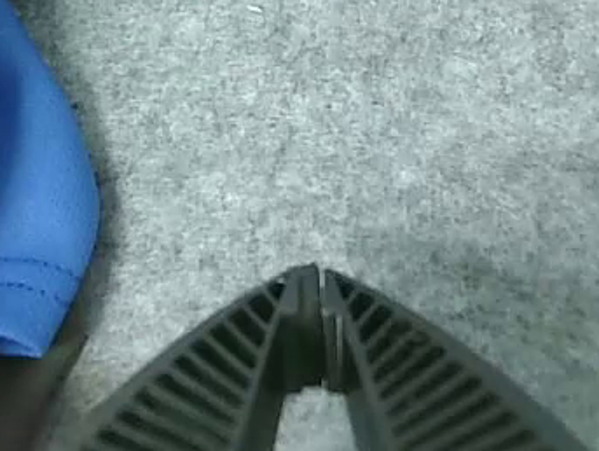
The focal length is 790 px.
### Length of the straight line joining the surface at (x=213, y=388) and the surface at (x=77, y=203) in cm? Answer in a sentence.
I'd say 8.0cm.

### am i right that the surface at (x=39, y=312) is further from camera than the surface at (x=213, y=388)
yes

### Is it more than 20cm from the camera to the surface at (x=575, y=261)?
no

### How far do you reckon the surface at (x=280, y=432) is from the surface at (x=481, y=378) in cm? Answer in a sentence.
My estimate is 7.1cm.

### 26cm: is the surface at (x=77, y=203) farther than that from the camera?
no

